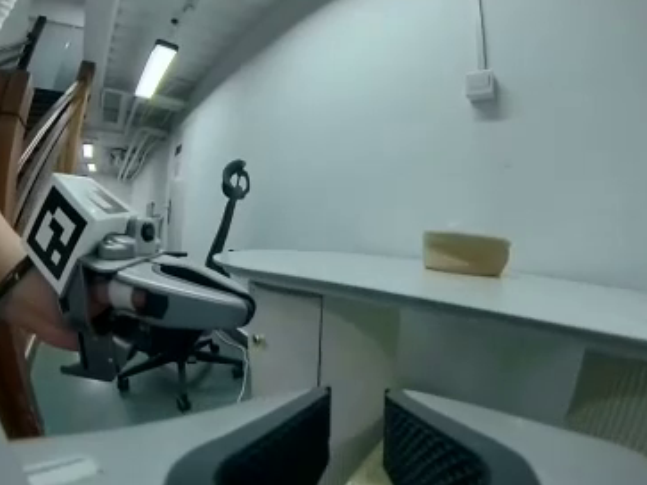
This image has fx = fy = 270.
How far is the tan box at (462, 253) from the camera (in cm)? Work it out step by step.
Real span ~ 19.9 cm
Endpoints: (423, 249), (508, 258)
Span in the image = sqrt((508 - 423)**2 + (258 - 249)**2) = 85 px
Distance from the camera = focal length * real span / span in the image = 270 * 19.9 / 85 = 63.2 cm
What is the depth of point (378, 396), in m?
0.596
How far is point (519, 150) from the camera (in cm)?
69.1
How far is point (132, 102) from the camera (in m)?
2.499
